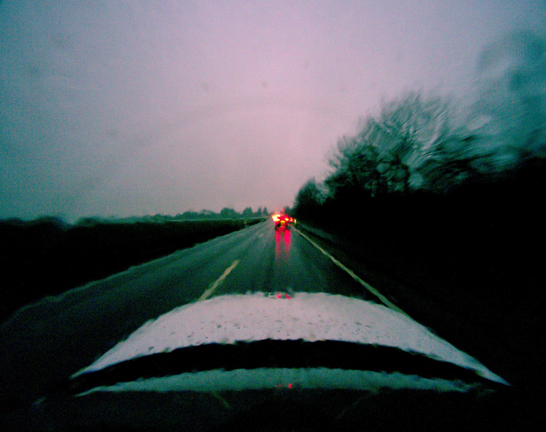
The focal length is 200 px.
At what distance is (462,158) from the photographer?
39.8 feet

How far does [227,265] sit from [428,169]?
41.2 ft

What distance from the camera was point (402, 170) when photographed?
18.4 m

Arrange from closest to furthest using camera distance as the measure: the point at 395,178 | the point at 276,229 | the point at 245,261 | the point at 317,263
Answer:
the point at 317,263
the point at 245,261
the point at 395,178
the point at 276,229

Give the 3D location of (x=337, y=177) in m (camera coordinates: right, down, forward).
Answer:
(5.55, -3.37, 18.74)

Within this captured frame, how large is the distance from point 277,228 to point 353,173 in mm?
10423

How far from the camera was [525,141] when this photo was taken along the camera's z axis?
28.5 ft

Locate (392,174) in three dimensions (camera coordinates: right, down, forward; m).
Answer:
(8.79, -3.04, 15.50)

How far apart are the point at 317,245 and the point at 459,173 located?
10322mm

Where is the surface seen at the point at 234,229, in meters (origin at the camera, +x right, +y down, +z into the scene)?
(-5.60, 1.94, 27.03)

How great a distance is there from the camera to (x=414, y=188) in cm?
1435

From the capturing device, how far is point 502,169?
849cm

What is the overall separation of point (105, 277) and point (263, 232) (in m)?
13.0

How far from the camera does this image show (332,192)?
19.6m

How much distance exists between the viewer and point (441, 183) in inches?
510

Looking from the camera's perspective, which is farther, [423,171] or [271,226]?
[271,226]

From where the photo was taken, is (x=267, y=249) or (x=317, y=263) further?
(x=267, y=249)

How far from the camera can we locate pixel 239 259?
709 cm

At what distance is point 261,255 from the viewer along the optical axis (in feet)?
25.9

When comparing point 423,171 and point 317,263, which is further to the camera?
point 423,171

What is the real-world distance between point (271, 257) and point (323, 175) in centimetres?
2336

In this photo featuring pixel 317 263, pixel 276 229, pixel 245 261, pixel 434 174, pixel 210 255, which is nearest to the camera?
pixel 317 263

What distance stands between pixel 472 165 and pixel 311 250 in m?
11.2
